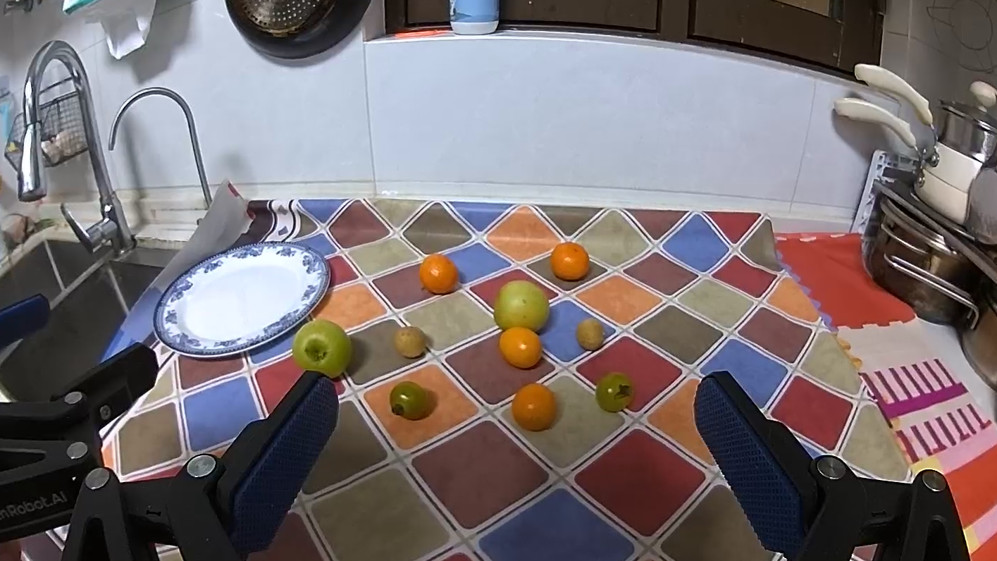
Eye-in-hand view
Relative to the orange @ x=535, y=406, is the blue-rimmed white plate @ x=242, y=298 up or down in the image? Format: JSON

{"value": "up"}

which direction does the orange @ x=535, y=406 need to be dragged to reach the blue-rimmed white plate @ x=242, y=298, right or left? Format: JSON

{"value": "left"}

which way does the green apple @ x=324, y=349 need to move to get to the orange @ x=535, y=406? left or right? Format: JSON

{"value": "right"}

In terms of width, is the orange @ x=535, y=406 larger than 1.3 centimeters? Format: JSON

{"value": true}

